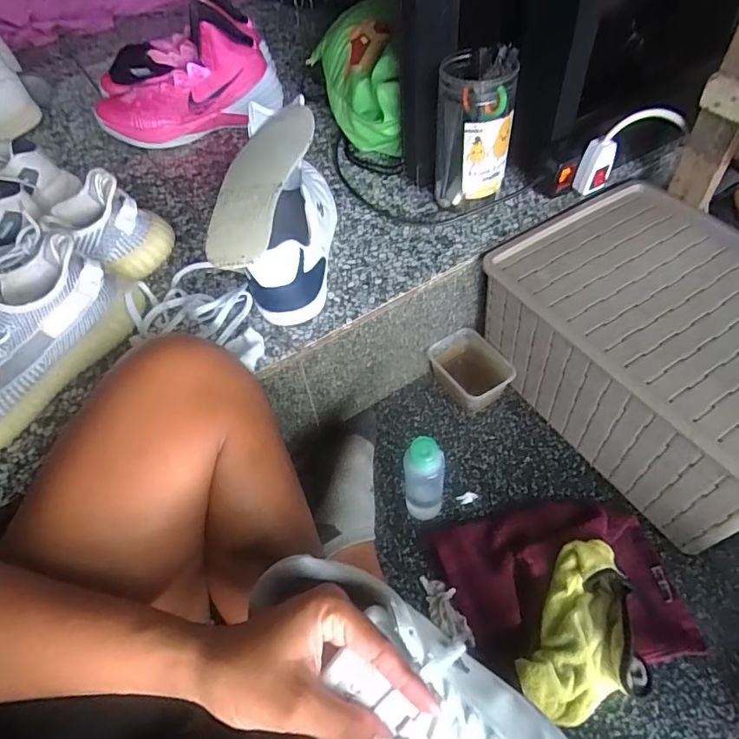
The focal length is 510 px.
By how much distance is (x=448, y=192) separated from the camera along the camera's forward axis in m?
0.673

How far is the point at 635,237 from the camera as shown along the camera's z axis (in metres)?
0.637

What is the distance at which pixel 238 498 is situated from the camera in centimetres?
42.7

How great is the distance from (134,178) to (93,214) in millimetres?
231

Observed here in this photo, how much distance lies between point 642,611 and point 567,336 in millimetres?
299

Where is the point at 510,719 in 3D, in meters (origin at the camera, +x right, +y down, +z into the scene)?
(0.088, 0.219, 0.320)

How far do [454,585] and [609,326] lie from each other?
12.76 inches

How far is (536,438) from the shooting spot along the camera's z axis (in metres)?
0.669

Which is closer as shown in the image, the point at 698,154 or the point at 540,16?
the point at 540,16

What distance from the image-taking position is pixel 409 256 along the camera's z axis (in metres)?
0.637

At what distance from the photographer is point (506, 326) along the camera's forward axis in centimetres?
64.5

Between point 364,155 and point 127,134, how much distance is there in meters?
0.386

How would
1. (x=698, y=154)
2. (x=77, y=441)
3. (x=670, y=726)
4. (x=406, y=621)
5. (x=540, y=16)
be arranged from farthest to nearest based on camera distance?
(x=698, y=154), (x=540, y=16), (x=670, y=726), (x=77, y=441), (x=406, y=621)

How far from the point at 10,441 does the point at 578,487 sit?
623 mm

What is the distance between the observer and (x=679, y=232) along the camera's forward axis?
0.636 meters

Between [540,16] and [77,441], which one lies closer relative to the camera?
[77,441]

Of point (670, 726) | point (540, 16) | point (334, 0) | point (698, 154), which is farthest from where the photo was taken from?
point (334, 0)

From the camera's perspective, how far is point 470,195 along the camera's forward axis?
0.656 meters

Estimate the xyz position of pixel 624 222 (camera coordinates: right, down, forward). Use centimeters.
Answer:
(32.6, -18.9, 65.5)

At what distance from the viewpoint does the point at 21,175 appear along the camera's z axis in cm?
64.8

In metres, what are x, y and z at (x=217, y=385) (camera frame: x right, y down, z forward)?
(-0.129, 0.014, 0.434)

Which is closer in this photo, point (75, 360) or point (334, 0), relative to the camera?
point (75, 360)

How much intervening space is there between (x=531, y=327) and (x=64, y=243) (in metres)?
0.507
